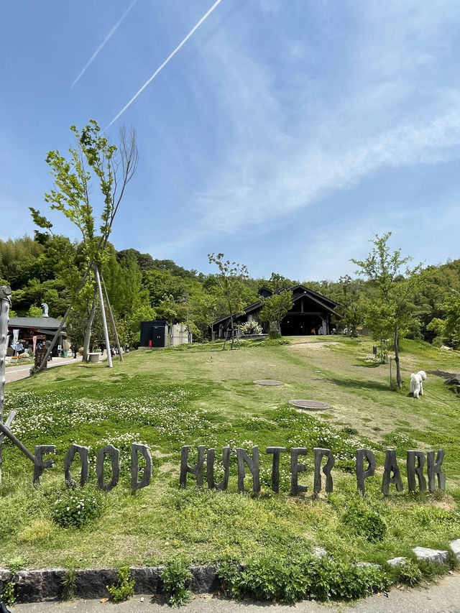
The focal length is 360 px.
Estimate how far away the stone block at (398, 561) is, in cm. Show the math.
Edge pixels: (387, 563), (407, 560)
Real size ≈ 27.5 cm
Apparent size = √((407 - 387)² + (563 - 560)²) = 20 px
Distance = focal length · real size / apparent size = 360 · 27.5 / 20 = 495.0 cm
